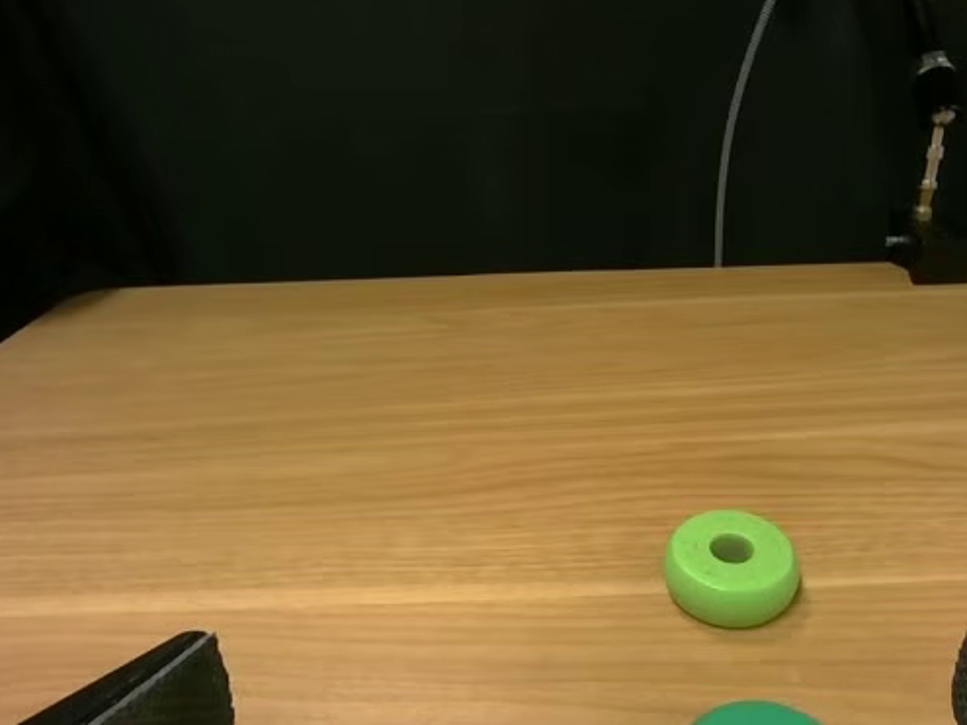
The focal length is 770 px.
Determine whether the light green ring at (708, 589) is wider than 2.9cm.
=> Yes
